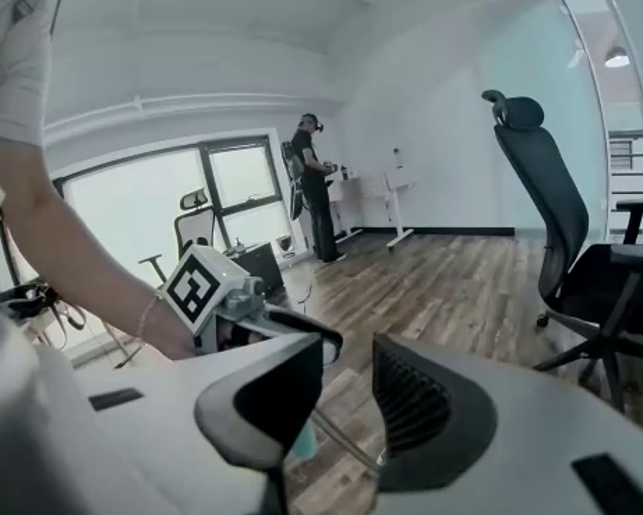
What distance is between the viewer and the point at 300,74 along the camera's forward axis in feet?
7.929

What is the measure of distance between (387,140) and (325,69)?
5.628ft

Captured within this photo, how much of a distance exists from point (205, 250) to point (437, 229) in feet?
8.925

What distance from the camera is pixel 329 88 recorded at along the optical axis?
269.1cm

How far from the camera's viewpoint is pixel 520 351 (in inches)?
27.67

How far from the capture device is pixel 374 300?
156.6 centimetres

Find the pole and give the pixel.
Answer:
[345, 441]

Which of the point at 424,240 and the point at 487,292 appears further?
the point at 424,240

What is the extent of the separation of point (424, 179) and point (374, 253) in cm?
111.1

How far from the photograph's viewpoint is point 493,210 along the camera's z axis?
5.763ft

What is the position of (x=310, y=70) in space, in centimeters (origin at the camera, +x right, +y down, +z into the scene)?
(-26.5, -279.5, 248.6)

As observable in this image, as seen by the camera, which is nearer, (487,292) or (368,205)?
(487,292)

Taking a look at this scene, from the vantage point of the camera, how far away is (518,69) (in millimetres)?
927

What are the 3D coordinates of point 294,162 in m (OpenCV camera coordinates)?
(-0.299, -0.992, 2.092)

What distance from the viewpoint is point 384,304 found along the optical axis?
1.480 m

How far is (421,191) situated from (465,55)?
1644 mm

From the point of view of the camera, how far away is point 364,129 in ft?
8.409

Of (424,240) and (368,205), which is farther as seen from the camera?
(368,205)
